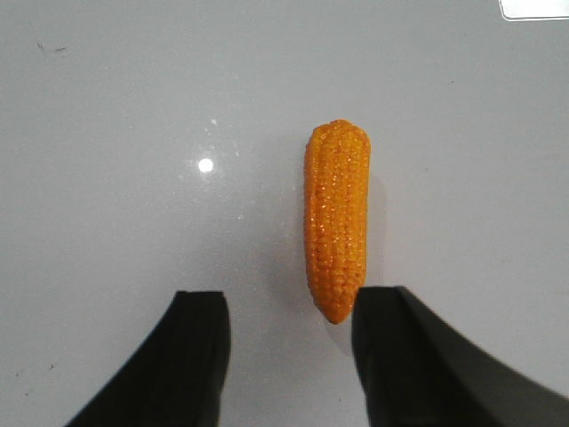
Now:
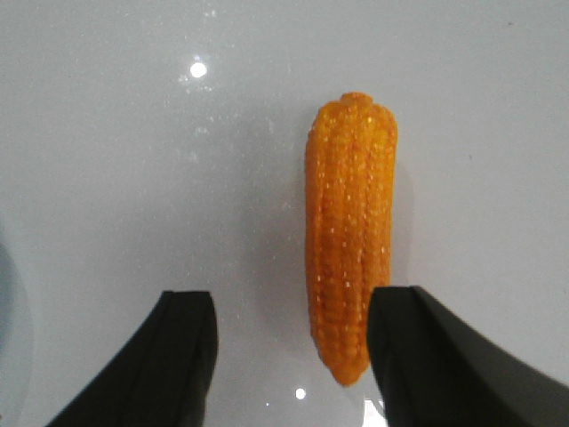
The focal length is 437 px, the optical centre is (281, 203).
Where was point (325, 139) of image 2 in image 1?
[318, 146]
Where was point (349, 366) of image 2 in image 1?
[337, 302]
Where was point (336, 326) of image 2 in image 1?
[327, 271]
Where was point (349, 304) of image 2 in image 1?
[337, 256]
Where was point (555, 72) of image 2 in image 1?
[484, 113]
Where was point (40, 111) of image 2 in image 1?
[106, 139]
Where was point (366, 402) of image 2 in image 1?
hidden
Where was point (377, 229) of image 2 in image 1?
[355, 204]
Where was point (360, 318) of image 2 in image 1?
[345, 264]
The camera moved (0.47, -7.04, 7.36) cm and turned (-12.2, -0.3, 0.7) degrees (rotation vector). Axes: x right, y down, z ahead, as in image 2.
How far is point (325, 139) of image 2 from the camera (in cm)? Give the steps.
In image 1: (318, 146)
Lens distortion: small
With the camera's turn undone = (318, 146) rotated by (12.2, 0.3, -0.7) degrees = (321, 47)
Disparity in y = 47 - 139 = -92 px
Pixels from centre = 47 - 203 = -156 px
Depth = (focal length · move down - pixels from centre · move ahead) / disparity = (437 · (-7.04) - (-156) · 7.36) / (-92) = (-3076.48 - (-1148.16)) / (-92) = -1928.32 / (-92) = 21.0 cm
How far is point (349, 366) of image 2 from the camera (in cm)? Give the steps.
In image 1: (337, 302)
Lens distortion: small
With the camera's turn undone = (337, 302) rotated by (12.2, 0.3, -0.7) degrees = (339, 207)
Disparity in y = 207 - 366 = -159 px
Pixels from centre = 207 - 203 = 4 px
Depth = (focal length · move down - pixels from centre · move ahead) / disparity = (437 · (-7.04) - 4 · 7.36) / (-159) = (-3076.48 - 29.44) / (-159) = -3105.92 / (-159) = 19.5 cm
